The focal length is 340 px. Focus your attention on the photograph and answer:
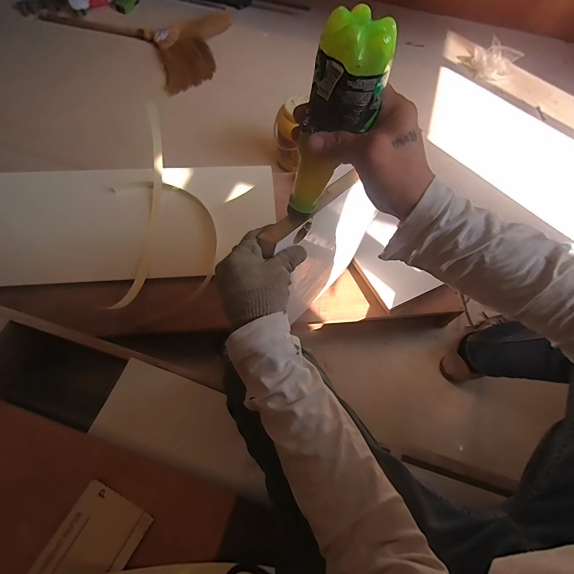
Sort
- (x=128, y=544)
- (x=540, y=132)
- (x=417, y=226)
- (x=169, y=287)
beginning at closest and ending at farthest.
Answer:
(x=417, y=226) → (x=128, y=544) → (x=169, y=287) → (x=540, y=132)

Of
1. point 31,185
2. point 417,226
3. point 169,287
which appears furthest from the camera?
point 31,185

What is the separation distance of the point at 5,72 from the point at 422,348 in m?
1.87

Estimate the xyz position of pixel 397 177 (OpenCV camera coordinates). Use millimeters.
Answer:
(91, -91, 282)

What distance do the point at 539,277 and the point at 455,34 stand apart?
1.79 m

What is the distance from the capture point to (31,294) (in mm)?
749

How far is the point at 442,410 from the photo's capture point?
902 mm

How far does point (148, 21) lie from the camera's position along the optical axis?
144.3 centimetres

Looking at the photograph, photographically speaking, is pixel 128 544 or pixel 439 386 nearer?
pixel 128 544

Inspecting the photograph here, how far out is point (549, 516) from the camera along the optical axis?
38.8 centimetres

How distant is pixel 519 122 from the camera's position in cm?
143.8

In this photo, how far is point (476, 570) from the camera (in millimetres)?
358

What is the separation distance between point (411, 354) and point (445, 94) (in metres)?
1.25

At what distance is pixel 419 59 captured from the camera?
61.83 inches

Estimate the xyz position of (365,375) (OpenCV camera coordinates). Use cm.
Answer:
(21.5, 24.1, 92.9)

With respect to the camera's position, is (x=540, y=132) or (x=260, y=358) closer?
(x=260, y=358)

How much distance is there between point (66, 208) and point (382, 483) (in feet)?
3.20

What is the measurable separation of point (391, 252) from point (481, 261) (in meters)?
0.08

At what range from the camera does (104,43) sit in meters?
1.43

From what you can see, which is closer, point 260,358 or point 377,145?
point 377,145

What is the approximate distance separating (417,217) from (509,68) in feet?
5.46

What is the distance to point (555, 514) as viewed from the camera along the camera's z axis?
389 millimetres

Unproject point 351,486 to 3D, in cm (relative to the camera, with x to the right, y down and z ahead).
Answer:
(5.7, 17.6, 30.0)
